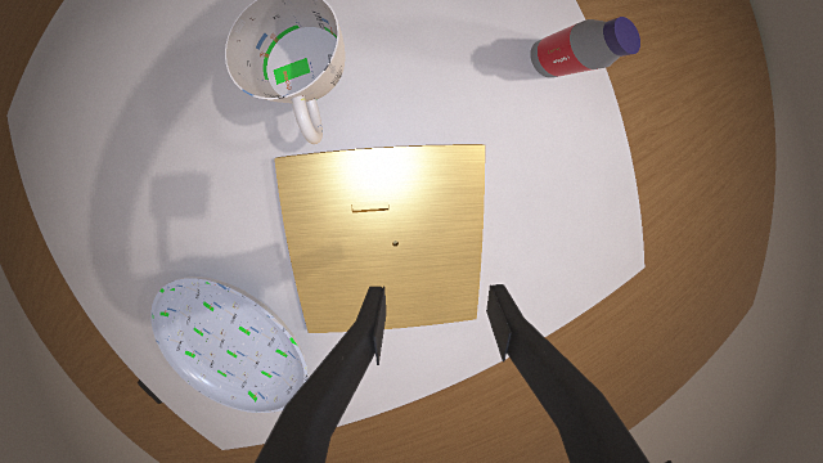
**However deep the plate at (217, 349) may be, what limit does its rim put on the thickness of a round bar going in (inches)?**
8.7

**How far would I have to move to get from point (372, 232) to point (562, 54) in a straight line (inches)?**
9.6

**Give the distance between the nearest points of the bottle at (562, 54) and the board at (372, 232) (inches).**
4.1

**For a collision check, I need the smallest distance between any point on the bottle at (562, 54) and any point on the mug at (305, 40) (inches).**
7.2

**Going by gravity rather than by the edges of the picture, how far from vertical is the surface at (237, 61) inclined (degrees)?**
1

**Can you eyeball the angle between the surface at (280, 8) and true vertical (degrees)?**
2

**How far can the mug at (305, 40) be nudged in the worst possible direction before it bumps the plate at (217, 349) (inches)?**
6.9

